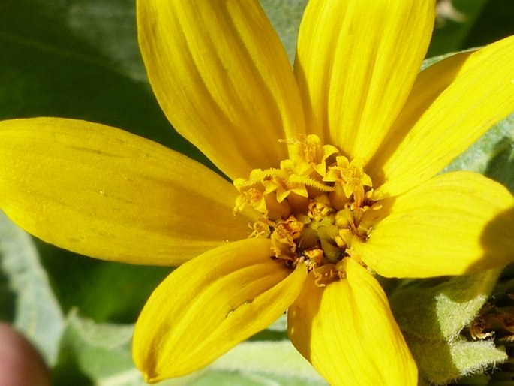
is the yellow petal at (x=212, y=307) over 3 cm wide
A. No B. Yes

A

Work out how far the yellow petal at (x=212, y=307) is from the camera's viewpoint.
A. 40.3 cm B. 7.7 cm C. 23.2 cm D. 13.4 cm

D

